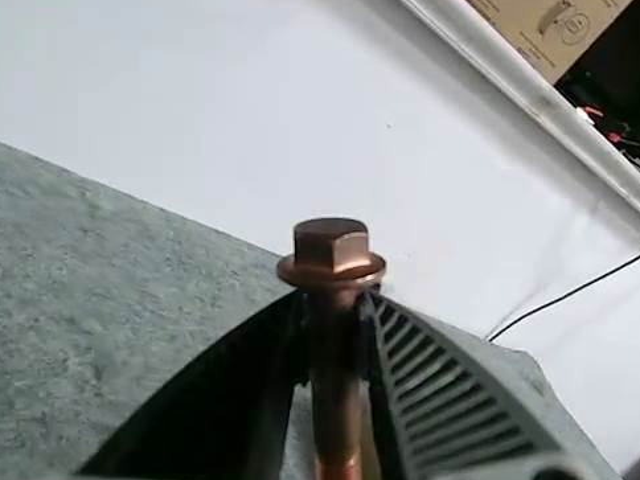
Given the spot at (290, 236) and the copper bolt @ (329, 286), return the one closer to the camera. The copper bolt @ (329, 286)
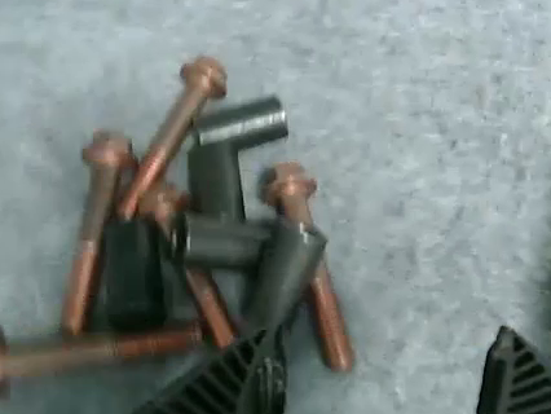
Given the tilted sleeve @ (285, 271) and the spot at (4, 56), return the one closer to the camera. The tilted sleeve @ (285, 271)
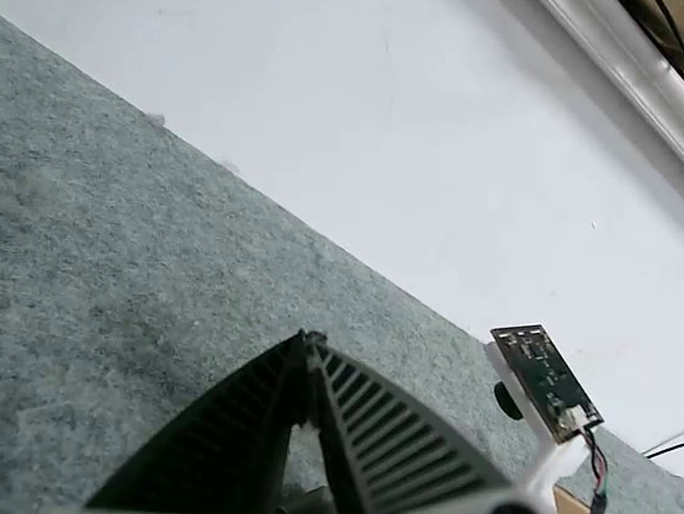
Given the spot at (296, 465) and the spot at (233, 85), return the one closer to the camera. The spot at (296, 465)
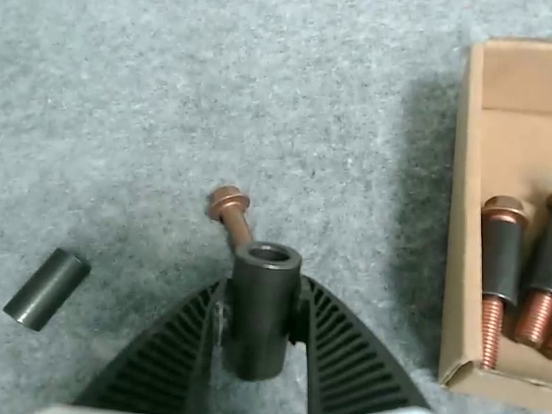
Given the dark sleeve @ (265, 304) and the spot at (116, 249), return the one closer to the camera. The dark sleeve @ (265, 304)
